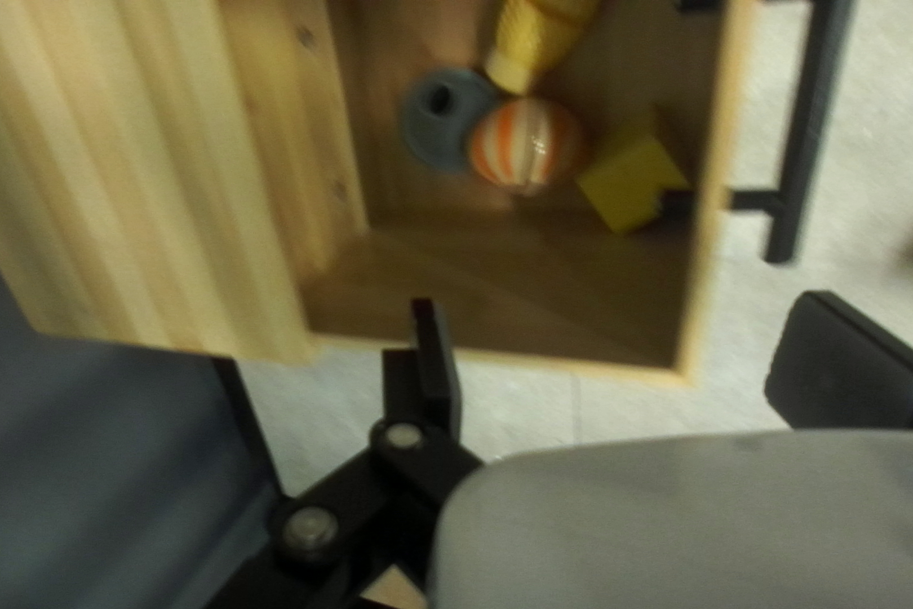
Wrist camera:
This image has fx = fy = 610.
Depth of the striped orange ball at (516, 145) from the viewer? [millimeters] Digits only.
306
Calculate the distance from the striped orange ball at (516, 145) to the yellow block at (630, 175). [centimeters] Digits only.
5.7
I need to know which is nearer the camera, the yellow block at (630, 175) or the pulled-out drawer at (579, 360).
pulled-out drawer
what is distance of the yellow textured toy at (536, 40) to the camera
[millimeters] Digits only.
294
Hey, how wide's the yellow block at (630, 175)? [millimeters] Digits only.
43
